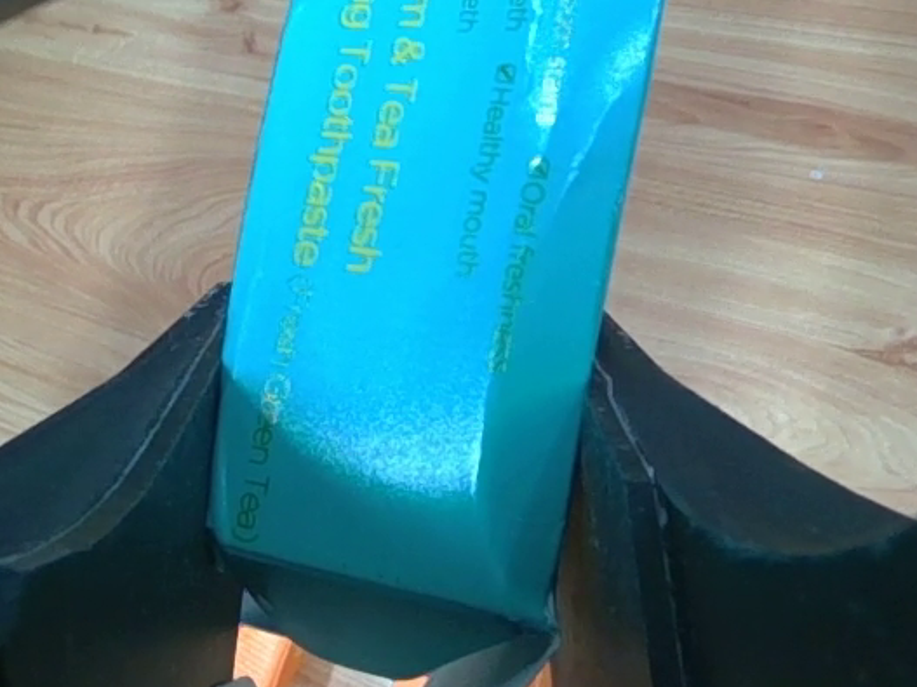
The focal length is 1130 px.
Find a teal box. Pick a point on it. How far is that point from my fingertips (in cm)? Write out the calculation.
Where the fingertips would meet: at (385, 317), depth ≈ 14.9 cm
Teal box: at (461, 75), depth ≈ 11.1 cm
Forward = object depth - fingertip depth = 11.1 - 14.9 = -3.8 cm
Right of the fingertips ≈ 0.8 cm
Down from the fingertips ≈ -2.8 cm
Total distance = sqrt(forward^2 + right^2 + down^2) = sqrt((-3.8)^2 + 0.8^2 + (-2.8)^2) = 4.8 cm
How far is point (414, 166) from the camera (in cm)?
11.0
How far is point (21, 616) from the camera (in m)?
0.07
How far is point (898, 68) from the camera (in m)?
0.35
